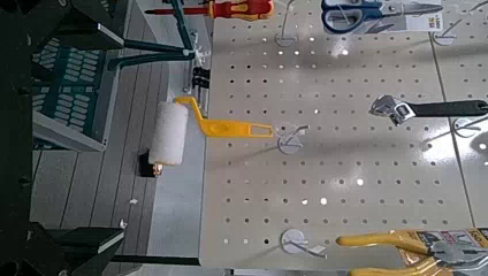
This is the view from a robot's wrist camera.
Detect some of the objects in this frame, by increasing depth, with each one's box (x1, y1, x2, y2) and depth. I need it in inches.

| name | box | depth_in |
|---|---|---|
| yellow handled pliers | [336, 231, 488, 276] | 10.4 |
| yellow paint roller | [148, 97, 274, 176] | 12.5 |
| green plastic crate | [32, 39, 106, 136] | 13.3 |
| white pegboard hook | [281, 229, 327, 259] | 14.1 |
| white pegboard | [200, 0, 471, 270] | 15.1 |
| white pegboard hook | [452, 117, 488, 138] | 15.6 |
| white pegboard hook | [277, 125, 310, 155] | 15.7 |
| white pegboard | [435, 0, 488, 227] | 16.9 |
| white pegboard hook | [275, 0, 297, 47] | 18.0 |

